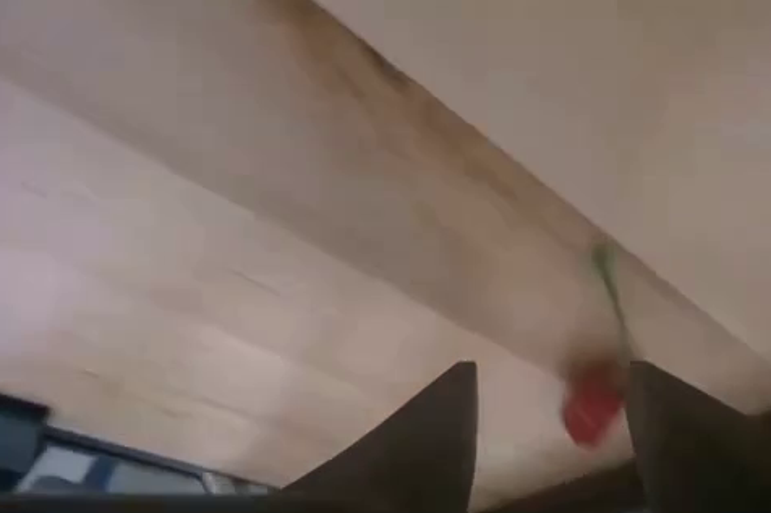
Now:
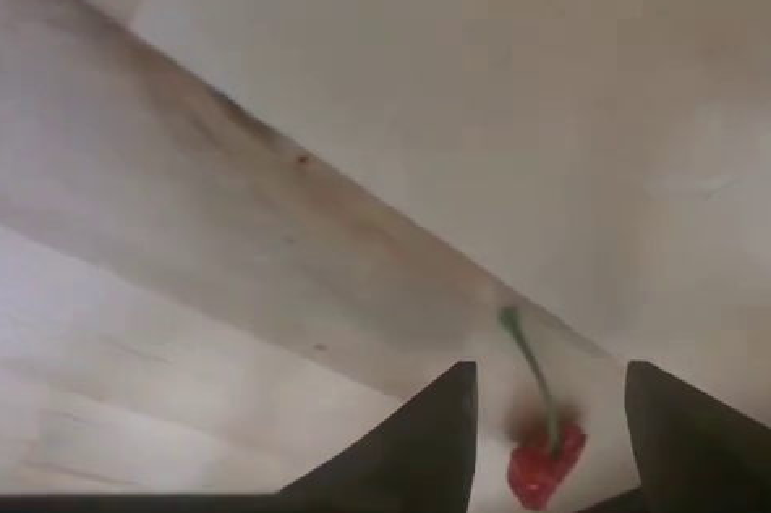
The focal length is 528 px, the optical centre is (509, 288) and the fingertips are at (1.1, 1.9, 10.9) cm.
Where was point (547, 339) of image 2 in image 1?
[631, 281]
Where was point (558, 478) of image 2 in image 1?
[613, 418]
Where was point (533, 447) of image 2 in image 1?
[596, 383]
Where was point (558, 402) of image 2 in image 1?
[629, 343]
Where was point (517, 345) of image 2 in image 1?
[600, 285]
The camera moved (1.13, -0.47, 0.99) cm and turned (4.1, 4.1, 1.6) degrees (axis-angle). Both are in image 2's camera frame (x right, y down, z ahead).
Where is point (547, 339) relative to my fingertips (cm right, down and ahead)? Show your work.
Match in image 1: (631, 281)
Lens distortion: small
With the camera's turn undone = (631, 281) rotated by (-4.1, -4.1, -1.6) degrees = (592, 316)
Shift in x = 592 - 547 = 45 px
Pixels from centre = 592 - 509 = 83 px
Depth = (focal length * move right - pixels from centre * move ahead) / shift = (528 * 1.13 - 83 * 0.99) / 45 = (596.64 - 82.17) / 45 = 514.47 / 45 = 11.4 cm
Right of the camera = (x - centre x) * depth / focal length = (547 - 509) * 11.4 / 528 = 0.8 cm
Down from the camera = (y - centre y) * depth / focal length = (339 - 288) * 11.4 / 528 = 1.1 cm
From the fingertips = (right, down, depth) - fingertips = (0.8, 1.1, 11.4) - (1.1, 1.9, 10.9) = (-0.3, -0.8, 0.5) cm
Between the fingers? maybe
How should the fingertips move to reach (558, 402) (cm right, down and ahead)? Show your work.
Match in image 1: (629, 343)
Lens distortion: small
With the camera's turn undone = (629, 343) rotated by (-4.1, -4.1, -1.6) degrees = (593, 378)
Shift in x = 593 - 558 = 35 px
Pixels from centre = 593 - 509 = 84 px
Depth = (focal length * move right - pixels from centre * move ahead) / shift = (528 * 1.13 - 84 * 0.99) / 35 = (596.64 - 83.16) / 35 = 513.48 / 35 = 14.7 cm
Right of the camera = (x - centre x) * depth / focal length = (558 - 509) * 14.7 / 528 = 1.4 cm
Down from the camera = (y - centre y) * depth / focal length = (402 - 288) * 14.7 / 528 = 3.2 cm
From the fingertips = (right, down, depth) - fingertips = (1.4, 3.2, 14.7) - (1.1, 1.9, 10.9) = (0.3, 1.3, 3.8) cm
Between the fingers? no
